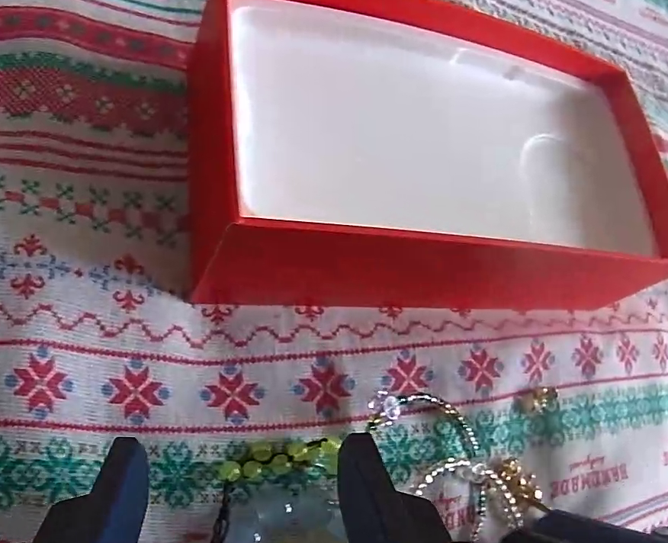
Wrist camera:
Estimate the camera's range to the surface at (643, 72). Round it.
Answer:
13in
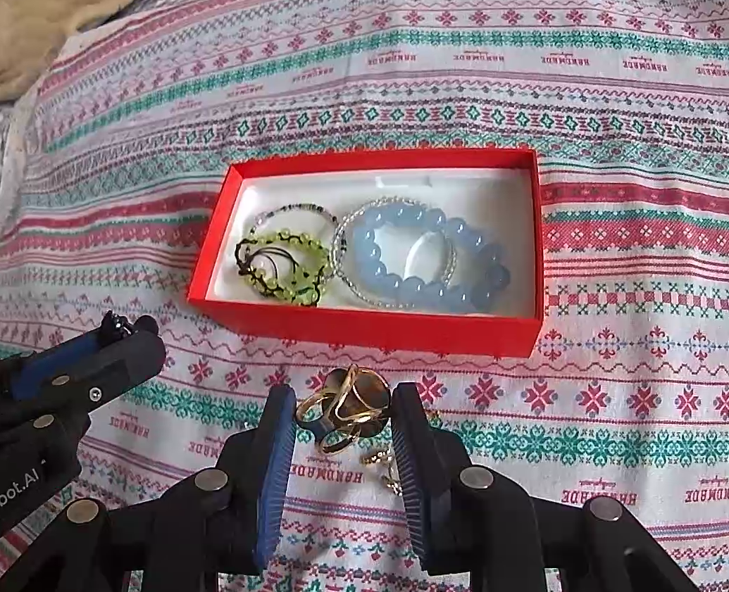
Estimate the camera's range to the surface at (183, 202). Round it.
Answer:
12in
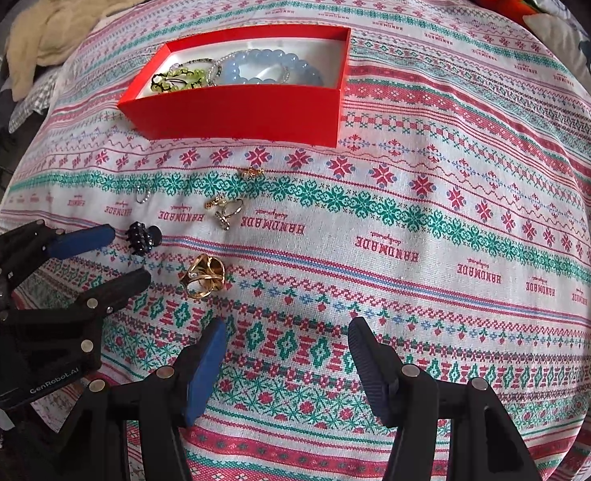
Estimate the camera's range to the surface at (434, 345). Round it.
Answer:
5in
